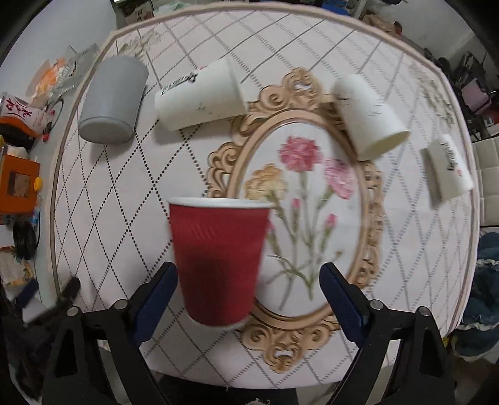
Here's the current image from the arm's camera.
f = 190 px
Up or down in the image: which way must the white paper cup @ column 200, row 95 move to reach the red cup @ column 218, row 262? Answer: down
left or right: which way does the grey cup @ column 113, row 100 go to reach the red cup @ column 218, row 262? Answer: right
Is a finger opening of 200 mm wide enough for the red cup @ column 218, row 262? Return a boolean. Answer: true
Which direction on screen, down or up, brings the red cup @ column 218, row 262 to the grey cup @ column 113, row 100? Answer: up
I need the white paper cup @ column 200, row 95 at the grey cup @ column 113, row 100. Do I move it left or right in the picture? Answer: left
